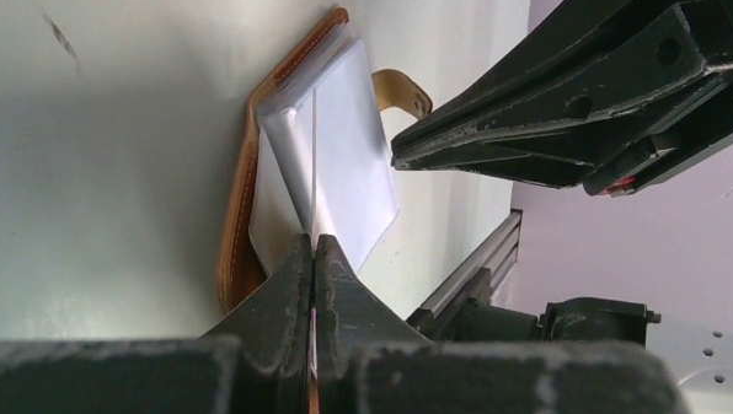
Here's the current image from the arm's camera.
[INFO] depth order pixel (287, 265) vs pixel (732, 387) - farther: pixel (732, 387)
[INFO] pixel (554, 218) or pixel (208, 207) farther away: pixel (554, 218)
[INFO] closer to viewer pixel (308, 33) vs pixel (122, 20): pixel (122, 20)
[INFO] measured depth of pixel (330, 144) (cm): 20
